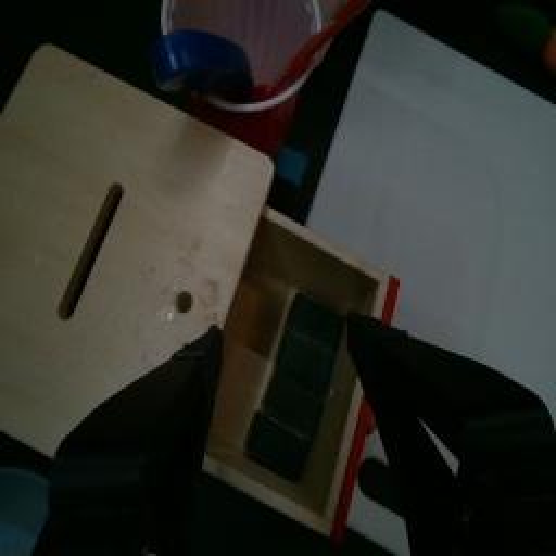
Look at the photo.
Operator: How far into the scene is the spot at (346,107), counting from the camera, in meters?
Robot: It's about 0.31 m away.
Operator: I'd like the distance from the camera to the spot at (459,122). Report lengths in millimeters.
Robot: It's 316 mm away.
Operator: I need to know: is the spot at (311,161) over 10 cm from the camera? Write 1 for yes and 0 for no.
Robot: 1
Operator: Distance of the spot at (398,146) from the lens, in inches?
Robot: Roughly 12 in from the viewpoint.
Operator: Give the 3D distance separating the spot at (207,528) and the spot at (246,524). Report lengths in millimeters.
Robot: 28 mm or so.
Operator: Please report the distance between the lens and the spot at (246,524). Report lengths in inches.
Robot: The camera is 10 in from the spot at (246,524).
